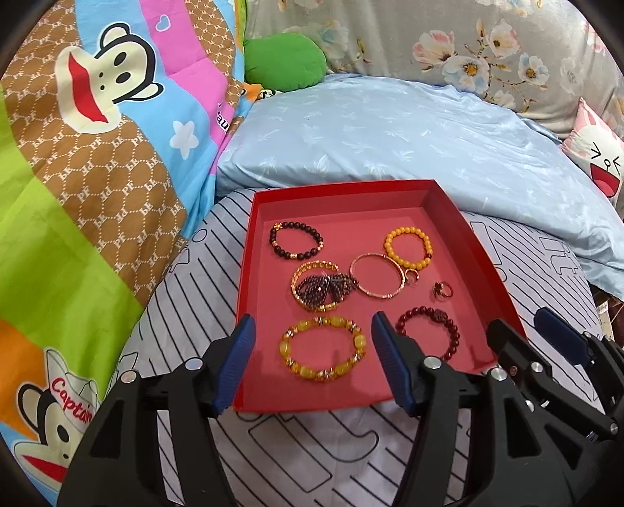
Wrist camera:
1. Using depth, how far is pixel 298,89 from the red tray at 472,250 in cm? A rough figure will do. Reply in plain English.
The vector from pixel 298,89 to the red tray at 472,250 has a length of 80 centimetres.
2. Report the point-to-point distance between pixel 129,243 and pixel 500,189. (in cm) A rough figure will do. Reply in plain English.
The Euclidean distance from pixel 129,243 to pixel 500,189 measures 54 centimetres.
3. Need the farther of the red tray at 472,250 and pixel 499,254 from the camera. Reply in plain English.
Ranking the red tray at 472,250 and pixel 499,254 by depth, the farther comes out as pixel 499,254.
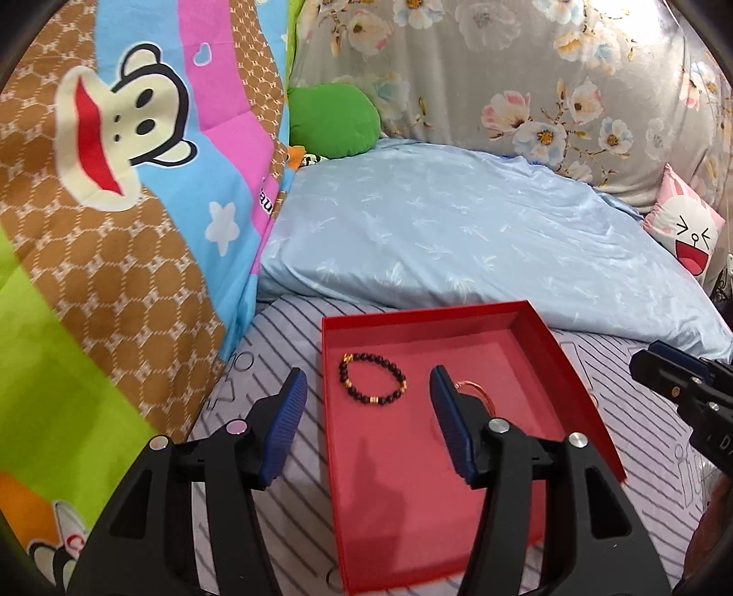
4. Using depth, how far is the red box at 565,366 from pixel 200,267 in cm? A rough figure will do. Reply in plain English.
The vector from the red box at 565,366 to pixel 200,267 has a length of 38 centimetres.
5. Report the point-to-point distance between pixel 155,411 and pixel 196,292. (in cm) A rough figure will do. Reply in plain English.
The Euclidean distance from pixel 155,411 to pixel 196,292 measures 12 centimetres.
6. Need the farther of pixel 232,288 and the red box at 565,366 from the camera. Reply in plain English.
Ranking pixel 232,288 and the red box at 565,366 by depth, the farther comes out as pixel 232,288.
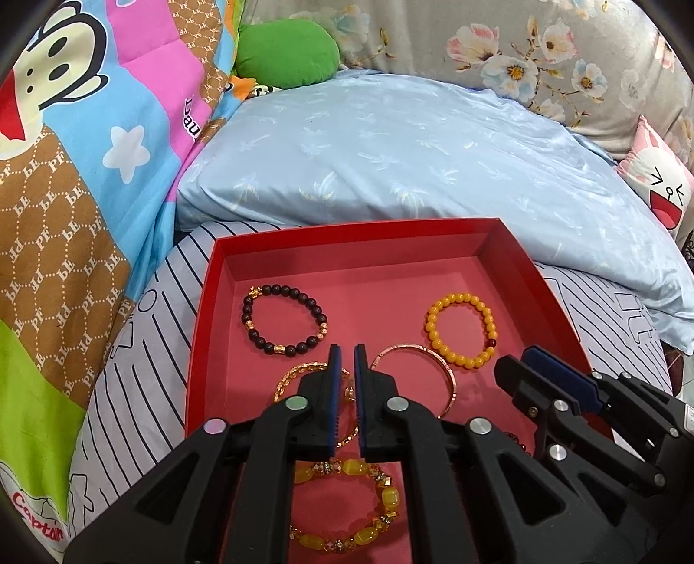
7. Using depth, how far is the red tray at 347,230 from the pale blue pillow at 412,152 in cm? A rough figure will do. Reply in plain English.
The vector from the red tray at 347,230 to the pale blue pillow at 412,152 has a length of 19 centimetres.
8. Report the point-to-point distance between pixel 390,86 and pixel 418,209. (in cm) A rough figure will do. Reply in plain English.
The Euclidean distance from pixel 390,86 to pixel 418,209 measures 64 centimetres.
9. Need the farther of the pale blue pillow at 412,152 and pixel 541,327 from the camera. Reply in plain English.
Ranking the pale blue pillow at 412,152 and pixel 541,327 by depth, the farther comes out as the pale blue pillow at 412,152.
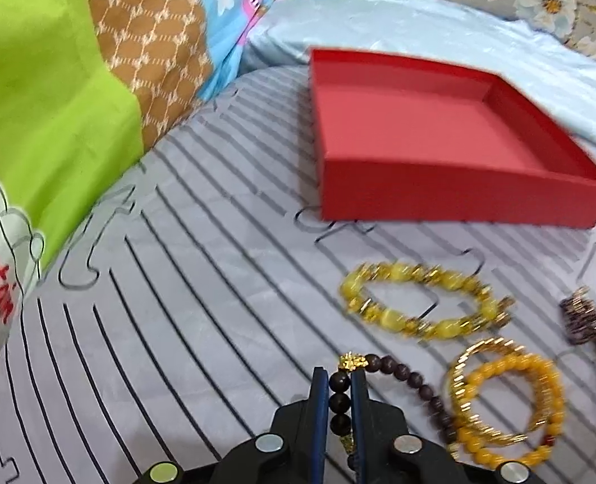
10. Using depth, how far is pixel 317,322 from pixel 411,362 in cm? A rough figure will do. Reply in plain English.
The vector from pixel 317,322 to pixel 411,362 has a length of 5 centimetres.
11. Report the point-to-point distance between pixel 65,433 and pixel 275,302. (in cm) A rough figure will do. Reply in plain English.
The Euclidean distance from pixel 65,433 to pixel 275,302 measures 14 centimetres.
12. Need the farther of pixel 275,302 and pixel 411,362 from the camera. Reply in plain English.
Ranking pixel 275,302 and pixel 411,362 by depth, the farther comes out as pixel 275,302.
